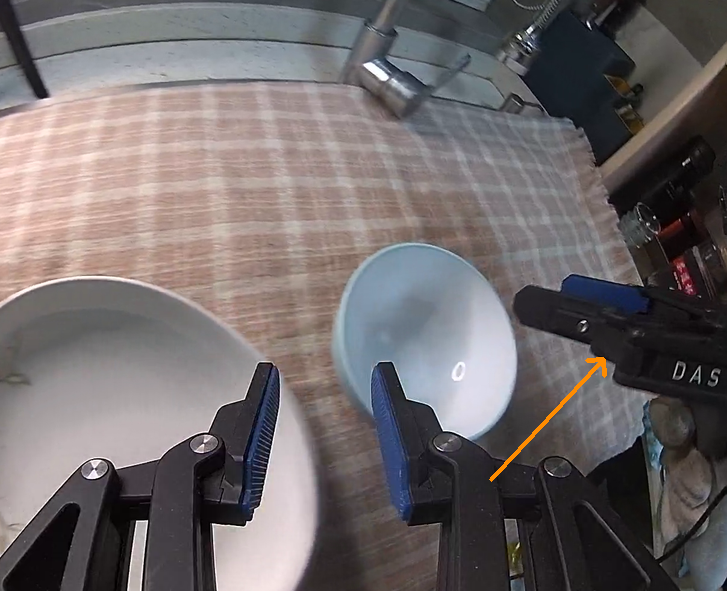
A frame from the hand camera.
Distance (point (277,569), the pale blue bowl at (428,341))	0.15 meters
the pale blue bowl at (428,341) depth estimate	0.22 meters
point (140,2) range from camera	0.26 meters
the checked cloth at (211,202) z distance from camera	0.23 meters
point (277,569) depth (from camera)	0.13 meters
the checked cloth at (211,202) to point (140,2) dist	0.30 meters
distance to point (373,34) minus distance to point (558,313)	0.14 meters
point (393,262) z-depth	0.20 meters
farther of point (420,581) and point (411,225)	point (411,225)
